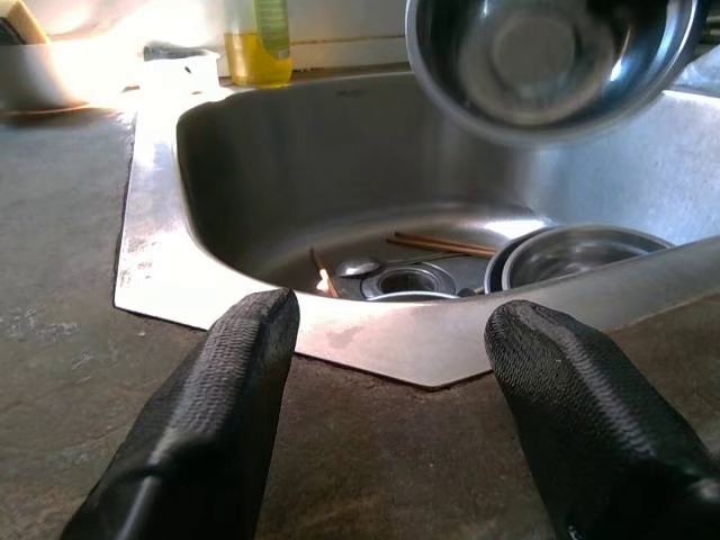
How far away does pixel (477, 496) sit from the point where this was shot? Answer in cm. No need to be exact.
Approx. 8 cm
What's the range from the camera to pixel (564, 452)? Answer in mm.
Approx. 72 mm
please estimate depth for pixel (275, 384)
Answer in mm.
Approx. 88 mm
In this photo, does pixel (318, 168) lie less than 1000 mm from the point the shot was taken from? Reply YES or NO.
YES
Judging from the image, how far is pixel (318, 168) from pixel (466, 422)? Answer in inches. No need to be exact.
Approx. 19 in
